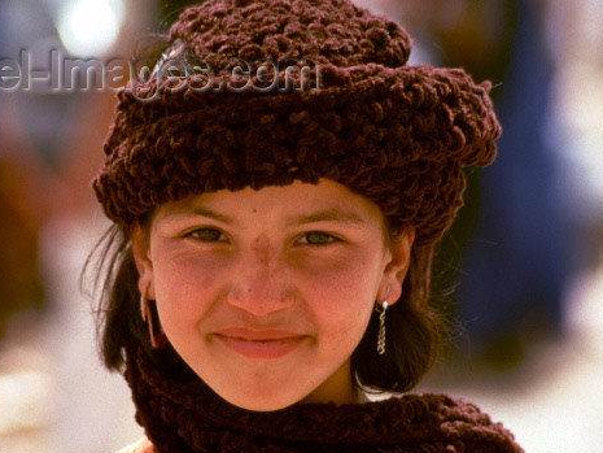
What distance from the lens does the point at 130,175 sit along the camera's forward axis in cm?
330

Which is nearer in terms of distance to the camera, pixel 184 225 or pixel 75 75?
pixel 184 225

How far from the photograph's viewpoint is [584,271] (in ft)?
42.8

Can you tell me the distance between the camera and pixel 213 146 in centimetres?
307

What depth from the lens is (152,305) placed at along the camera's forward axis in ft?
12.2

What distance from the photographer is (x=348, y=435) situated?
3.28 metres

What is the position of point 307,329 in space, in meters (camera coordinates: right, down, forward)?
(0.01, 0.15, 3.25)

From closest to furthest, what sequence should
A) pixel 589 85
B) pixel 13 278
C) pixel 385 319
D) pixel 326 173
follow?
pixel 326 173
pixel 385 319
pixel 13 278
pixel 589 85

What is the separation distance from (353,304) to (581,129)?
19.0 m

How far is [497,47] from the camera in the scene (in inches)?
426

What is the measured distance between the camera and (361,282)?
10.9ft

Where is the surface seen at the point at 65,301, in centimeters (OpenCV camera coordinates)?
(-86, 27, 813)

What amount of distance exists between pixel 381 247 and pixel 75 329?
4250mm

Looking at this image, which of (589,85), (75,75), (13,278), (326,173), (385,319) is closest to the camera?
(326,173)

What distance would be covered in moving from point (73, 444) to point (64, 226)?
120 centimetres

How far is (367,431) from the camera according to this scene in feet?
10.8

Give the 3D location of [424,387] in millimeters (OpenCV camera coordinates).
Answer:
(533, 696, 9696)

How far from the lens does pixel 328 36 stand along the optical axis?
3.18 metres

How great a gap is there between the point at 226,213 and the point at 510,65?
7.85 m

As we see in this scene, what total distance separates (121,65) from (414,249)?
2607mm

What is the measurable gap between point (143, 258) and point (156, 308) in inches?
5.2

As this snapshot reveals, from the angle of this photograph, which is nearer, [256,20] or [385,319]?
[256,20]
